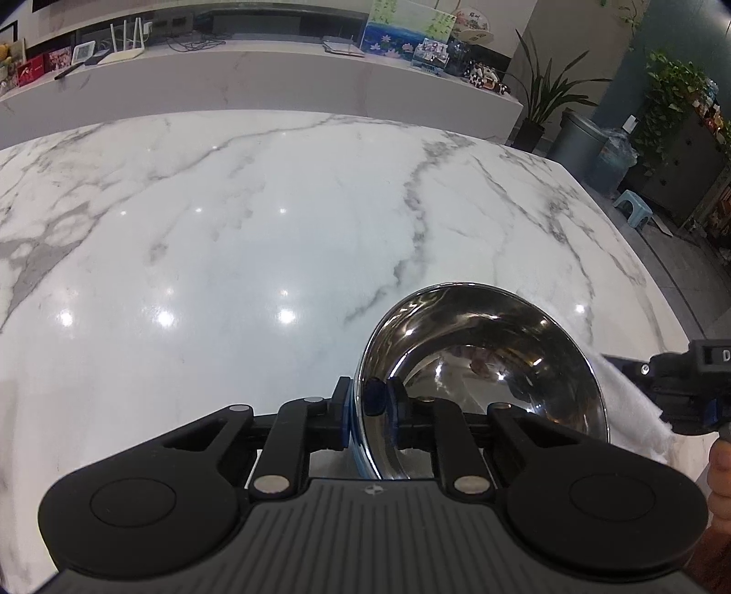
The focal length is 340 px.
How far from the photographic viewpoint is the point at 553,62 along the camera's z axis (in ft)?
4.085

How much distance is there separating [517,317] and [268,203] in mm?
215

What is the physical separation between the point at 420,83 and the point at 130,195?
1.271m

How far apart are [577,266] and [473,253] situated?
15.1 cm

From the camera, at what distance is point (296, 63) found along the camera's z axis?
1001 mm

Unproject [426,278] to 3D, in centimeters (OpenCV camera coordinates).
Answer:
(4.2, -2.1, 26.2)

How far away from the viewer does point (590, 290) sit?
319mm

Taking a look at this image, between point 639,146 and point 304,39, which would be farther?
point 639,146

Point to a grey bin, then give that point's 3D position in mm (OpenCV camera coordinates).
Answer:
(580, 141), at (1039, -813, 1329)

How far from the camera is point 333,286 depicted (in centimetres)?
23.4

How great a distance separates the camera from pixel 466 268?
0.281 meters

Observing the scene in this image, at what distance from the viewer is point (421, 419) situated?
9.2cm

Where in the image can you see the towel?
[627, 412]

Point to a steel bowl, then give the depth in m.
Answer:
(484, 361), 0.180 m

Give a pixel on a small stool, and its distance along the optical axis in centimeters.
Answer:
(637, 204), 152.3 centimeters

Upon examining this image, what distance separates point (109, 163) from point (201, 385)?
28.6 cm

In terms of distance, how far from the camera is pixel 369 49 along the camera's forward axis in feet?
3.843

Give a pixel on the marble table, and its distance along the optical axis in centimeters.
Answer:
(275,219), 26.2 centimeters

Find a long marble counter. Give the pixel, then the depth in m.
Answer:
(275, 77), 1.027 m

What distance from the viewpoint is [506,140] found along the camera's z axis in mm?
1527

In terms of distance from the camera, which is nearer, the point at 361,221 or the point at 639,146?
the point at 361,221

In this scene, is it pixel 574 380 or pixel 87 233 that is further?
pixel 87 233

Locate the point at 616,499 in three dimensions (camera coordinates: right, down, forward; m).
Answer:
(0.047, 0.038, 0.045)
